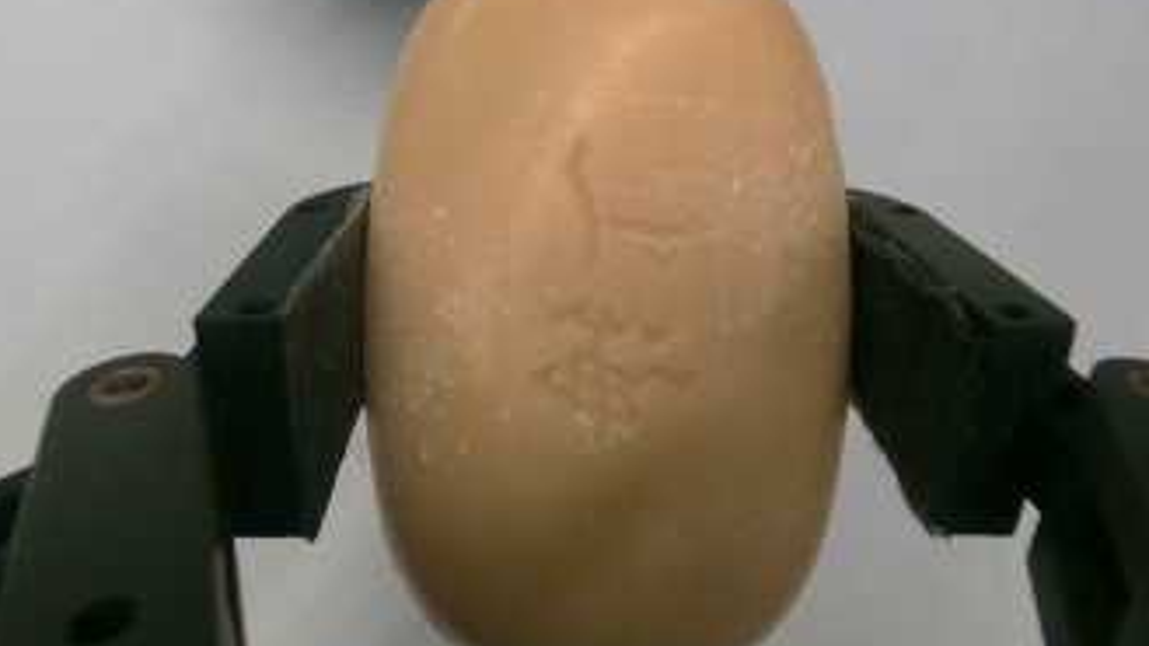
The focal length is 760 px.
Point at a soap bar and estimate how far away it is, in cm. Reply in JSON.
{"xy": [609, 260], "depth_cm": 8.1}
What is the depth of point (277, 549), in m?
0.188
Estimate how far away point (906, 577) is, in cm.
18.5
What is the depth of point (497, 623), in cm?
8.3
